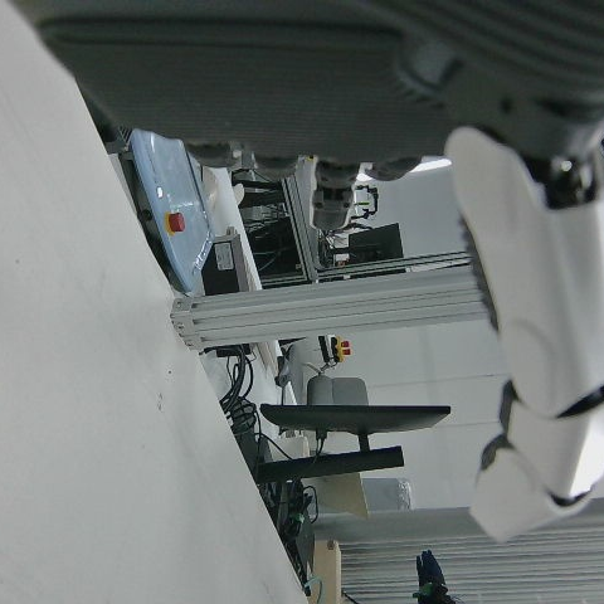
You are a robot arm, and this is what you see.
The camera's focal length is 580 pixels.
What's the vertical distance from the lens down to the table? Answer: 26.0 cm.
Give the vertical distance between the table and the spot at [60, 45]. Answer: 21.9 cm.
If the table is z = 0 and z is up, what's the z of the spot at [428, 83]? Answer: 26.9 cm.
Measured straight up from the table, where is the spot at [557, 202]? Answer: 28.4 cm.
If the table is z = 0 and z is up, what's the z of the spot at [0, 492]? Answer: 0.0 cm.
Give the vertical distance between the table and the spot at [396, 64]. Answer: 26.5 cm.
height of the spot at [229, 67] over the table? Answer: 24.2 cm.
